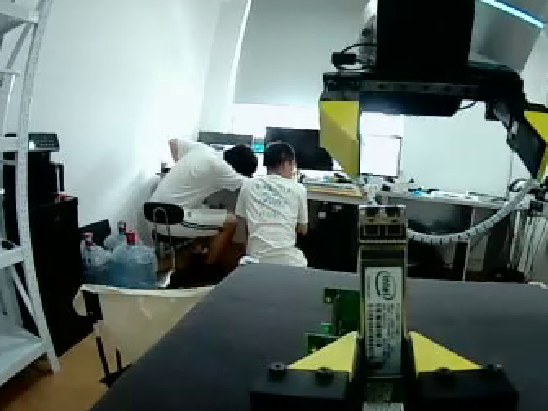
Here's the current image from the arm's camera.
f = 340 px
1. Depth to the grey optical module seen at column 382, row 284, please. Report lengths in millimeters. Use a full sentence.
Looking through the camera, the grey optical module seen at column 382, row 284 is about 105 millimeters away.
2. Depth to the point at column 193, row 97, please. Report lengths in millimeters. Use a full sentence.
Looking through the camera, the point at column 193, row 97 is about 3235 millimeters away.
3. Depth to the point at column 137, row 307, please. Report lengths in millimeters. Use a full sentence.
Looking through the camera, the point at column 137, row 307 is about 825 millimeters away.
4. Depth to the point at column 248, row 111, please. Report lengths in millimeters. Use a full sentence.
Looking through the camera, the point at column 248, row 111 is about 3254 millimeters away.
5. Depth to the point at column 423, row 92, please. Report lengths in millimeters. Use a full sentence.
Looking through the camera, the point at column 423, row 92 is about 209 millimeters away.
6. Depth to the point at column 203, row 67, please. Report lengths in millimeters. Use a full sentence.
Looking through the camera, the point at column 203, row 67 is about 3271 millimeters away.
